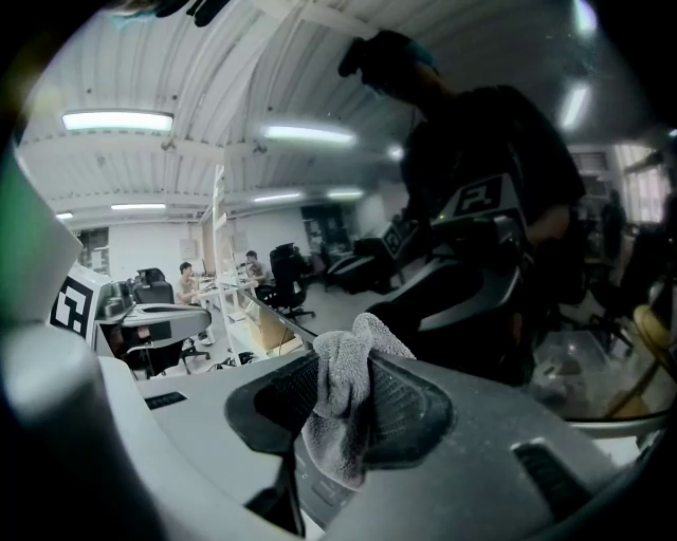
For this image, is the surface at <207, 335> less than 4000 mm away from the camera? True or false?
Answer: true
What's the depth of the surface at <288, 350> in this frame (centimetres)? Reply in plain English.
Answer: Looking through the camera, the surface at <288, 350> is about 85.3 cm away.
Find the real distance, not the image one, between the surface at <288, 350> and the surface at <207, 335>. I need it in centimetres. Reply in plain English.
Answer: Measured point to point, the surface at <288, 350> and the surface at <207, 335> are 251.1 cm apart.
